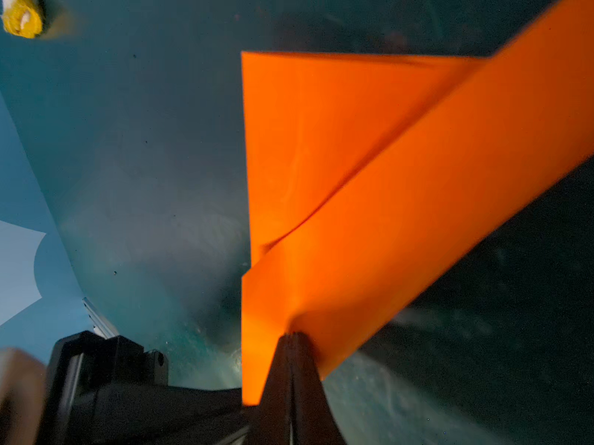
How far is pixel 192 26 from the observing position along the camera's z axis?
90 mm

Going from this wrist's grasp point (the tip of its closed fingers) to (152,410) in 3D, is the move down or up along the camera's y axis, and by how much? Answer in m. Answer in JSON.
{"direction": "down", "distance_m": 0.028}

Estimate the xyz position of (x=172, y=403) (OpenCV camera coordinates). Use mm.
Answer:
(-53, 72, 108)

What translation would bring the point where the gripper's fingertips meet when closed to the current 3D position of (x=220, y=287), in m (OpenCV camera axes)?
(-0.038, -0.010, 0.046)

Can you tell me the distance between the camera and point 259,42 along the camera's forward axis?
0.076 m

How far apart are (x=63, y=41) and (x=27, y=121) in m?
0.279

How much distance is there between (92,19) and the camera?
132 millimetres

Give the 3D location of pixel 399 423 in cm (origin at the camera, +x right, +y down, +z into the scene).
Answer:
(3.7, 6.8, 9.6)

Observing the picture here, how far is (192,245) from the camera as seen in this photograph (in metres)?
0.147

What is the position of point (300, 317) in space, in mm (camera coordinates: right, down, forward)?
(1, 32, 93)

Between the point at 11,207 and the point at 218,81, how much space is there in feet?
2.021

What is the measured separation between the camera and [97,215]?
25.7 centimetres

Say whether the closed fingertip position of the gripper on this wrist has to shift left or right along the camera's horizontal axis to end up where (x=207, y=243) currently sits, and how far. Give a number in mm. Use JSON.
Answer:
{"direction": "left", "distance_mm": 43}

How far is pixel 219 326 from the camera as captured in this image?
0.527 feet

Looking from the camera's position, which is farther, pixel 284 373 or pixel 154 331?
pixel 154 331

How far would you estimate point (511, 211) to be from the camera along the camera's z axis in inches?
2.16

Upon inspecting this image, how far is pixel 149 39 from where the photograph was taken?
108 mm

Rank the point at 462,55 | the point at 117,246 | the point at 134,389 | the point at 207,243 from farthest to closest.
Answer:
the point at 117,246 > the point at 207,243 > the point at 134,389 > the point at 462,55

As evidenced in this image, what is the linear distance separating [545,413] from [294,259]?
0.073 m

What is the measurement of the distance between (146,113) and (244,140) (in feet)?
0.252

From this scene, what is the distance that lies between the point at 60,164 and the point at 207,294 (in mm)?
291

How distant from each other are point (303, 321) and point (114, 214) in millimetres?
216

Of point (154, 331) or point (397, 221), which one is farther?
point (154, 331)

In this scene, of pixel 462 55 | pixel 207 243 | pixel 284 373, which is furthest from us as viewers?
pixel 207 243

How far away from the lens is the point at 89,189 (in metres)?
0.245

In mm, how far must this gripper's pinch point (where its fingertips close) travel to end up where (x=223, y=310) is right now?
66
